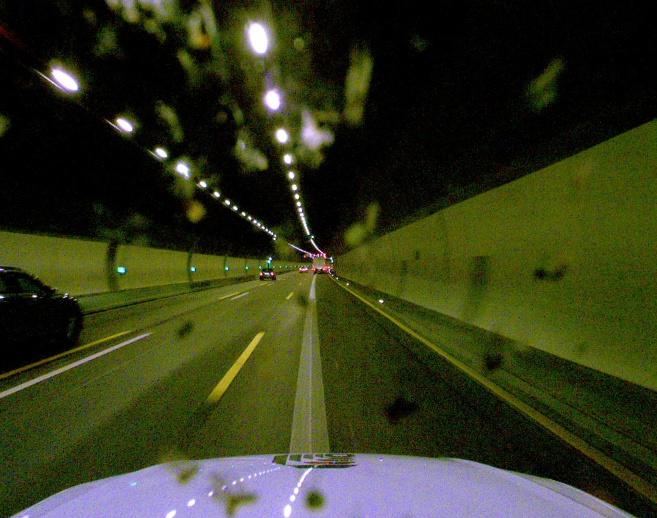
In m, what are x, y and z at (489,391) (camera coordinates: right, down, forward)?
(1.89, 1.55, 6.06)

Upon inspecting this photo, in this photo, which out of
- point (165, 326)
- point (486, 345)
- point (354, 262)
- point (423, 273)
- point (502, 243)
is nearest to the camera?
point (486, 345)

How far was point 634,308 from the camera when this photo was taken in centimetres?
632

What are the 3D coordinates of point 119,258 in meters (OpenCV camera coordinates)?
(-13.92, -0.03, 32.92)

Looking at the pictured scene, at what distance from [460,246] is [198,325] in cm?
723

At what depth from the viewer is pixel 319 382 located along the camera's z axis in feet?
21.4

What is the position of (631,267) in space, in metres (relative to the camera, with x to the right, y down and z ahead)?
(3.77, 0.11, 6.52)

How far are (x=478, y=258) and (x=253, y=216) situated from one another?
49773mm

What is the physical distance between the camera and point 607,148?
22.1ft

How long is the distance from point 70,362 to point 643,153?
8.52 meters

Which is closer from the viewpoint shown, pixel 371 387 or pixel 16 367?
pixel 371 387

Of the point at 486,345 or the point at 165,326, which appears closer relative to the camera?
the point at 486,345

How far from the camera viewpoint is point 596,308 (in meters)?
7.13

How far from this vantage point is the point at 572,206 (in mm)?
7895

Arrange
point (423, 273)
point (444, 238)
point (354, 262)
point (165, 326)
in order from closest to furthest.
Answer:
point (165, 326) → point (444, 238) → point (423, 273) → point (354, 262)

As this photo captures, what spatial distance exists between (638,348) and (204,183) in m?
32.3

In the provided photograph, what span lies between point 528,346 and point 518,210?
2689 mm

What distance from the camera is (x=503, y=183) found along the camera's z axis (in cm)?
1017

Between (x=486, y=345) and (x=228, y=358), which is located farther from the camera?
(x=486, y=345)

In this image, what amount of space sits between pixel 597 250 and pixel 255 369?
513 centimetres

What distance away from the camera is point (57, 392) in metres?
5.99

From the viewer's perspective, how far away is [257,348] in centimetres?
931

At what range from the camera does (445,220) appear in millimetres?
14965
